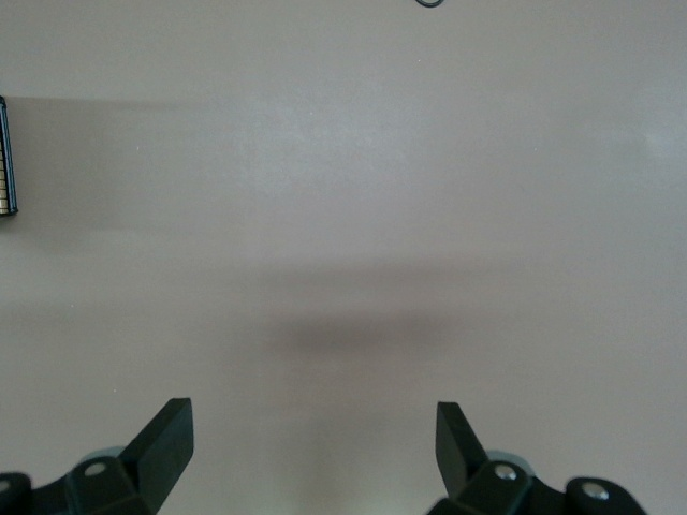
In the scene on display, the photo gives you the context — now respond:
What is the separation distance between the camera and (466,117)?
0.569 meters

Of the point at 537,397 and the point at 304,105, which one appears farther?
the point at 537,397

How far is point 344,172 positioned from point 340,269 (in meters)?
0.137

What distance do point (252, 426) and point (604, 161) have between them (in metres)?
0.643

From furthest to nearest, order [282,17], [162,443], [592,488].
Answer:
1. [282,17]
2. [162,443]
3. [592,488]

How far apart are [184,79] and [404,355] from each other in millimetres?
494

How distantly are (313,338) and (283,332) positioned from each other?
4.5 centimetres

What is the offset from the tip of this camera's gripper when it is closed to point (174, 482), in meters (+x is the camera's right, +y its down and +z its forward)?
(-0.045, 0.013, -0.029)

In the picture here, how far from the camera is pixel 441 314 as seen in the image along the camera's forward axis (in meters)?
0.609

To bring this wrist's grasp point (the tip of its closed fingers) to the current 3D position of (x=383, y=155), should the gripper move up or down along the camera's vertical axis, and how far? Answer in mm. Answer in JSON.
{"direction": "up", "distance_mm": 204}

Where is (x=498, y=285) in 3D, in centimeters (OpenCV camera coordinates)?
(22.2, 3.9, 60.5)

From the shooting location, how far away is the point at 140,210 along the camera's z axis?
577mm

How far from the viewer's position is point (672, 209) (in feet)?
1.949

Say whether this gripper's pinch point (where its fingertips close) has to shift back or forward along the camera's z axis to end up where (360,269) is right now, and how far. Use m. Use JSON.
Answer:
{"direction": "forward", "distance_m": 0.433}

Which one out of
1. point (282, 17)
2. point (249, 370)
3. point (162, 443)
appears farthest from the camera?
point (249, 370)

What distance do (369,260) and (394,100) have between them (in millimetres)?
222

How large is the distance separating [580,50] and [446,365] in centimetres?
47.8

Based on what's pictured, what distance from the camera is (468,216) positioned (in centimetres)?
58.9

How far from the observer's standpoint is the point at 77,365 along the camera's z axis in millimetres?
608

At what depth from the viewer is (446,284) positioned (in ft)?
1.978

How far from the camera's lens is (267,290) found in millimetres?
597

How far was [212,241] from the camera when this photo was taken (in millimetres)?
586

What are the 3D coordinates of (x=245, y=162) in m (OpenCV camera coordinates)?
(-0.139, -0.133, 0.571)

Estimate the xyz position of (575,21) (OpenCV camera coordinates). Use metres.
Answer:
(0.309, -0.320, 0.553)

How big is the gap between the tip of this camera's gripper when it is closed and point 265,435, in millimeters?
523

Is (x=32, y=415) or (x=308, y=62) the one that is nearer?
(x=308, y=62)

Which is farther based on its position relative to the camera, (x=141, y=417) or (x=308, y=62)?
(x=141, y=417)
